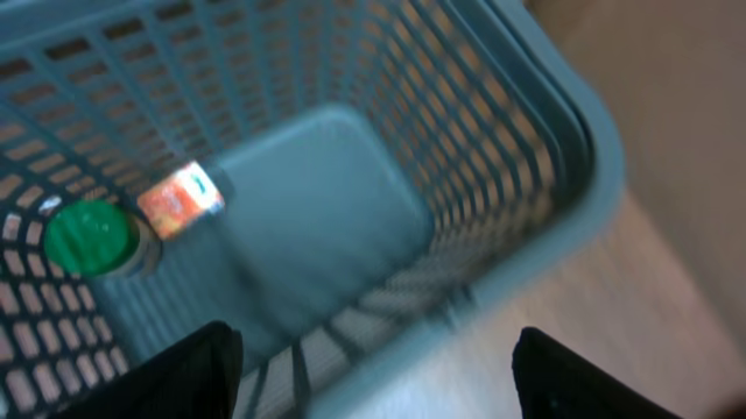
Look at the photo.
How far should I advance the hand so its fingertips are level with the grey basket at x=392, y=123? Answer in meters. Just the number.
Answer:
0.363
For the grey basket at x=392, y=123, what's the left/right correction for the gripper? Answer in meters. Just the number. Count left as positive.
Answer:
-0.020
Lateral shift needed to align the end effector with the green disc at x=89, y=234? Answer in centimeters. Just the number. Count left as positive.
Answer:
24.9
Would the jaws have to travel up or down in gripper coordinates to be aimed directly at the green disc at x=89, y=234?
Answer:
down
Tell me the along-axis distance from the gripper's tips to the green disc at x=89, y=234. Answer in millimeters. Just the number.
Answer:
213
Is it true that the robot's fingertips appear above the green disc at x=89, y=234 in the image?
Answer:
no
